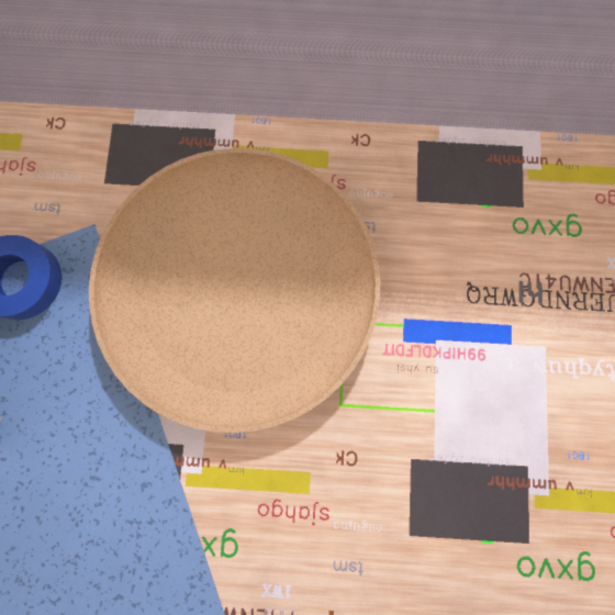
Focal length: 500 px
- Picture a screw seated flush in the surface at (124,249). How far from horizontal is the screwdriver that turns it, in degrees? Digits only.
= 60
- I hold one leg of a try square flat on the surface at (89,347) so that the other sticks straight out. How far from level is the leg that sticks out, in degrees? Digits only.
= 90
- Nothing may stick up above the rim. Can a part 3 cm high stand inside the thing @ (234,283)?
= no
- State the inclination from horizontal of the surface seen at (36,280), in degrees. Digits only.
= 0
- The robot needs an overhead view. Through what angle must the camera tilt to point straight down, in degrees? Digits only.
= 10
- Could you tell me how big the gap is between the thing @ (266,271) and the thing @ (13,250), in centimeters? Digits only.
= 3
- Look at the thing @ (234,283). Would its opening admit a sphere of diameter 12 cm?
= yes
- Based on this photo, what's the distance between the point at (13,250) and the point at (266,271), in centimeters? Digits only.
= 19
